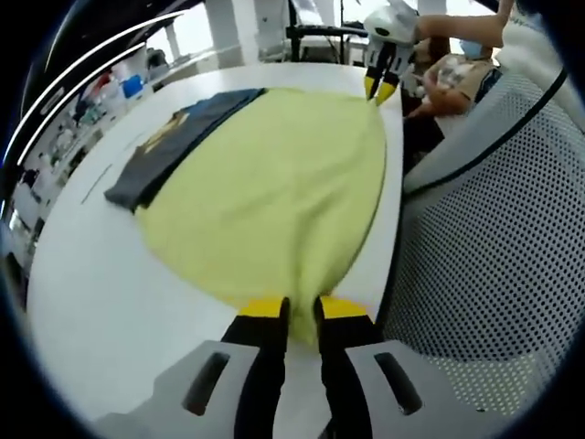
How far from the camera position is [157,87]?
1905 millimetres

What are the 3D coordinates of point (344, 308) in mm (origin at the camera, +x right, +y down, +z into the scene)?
(23, 49, 94)

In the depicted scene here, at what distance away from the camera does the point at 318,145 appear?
0.677ft

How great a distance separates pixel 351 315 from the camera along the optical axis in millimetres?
87

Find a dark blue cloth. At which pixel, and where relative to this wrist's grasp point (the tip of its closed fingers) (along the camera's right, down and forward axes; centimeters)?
(170, 146), offset (-20.6, -16.2, 12.1)

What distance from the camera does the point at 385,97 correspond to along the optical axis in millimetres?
249

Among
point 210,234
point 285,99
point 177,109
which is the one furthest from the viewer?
point 177,109

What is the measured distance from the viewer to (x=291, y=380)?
9.0 cm

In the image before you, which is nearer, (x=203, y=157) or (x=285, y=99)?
(x=203, y=157)

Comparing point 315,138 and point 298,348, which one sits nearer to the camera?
point 298,348

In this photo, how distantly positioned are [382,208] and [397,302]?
0.261 feet

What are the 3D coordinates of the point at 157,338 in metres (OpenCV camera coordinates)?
(-0.118, 0.101, 0.103)

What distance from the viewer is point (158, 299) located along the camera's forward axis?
0.123m

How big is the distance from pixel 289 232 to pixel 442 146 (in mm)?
165

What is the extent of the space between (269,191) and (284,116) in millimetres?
147

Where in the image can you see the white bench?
[101,301]

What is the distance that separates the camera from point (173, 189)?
19.0 centimetres

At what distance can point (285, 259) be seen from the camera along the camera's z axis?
135 millimetres

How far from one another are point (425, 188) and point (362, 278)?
0.106 m
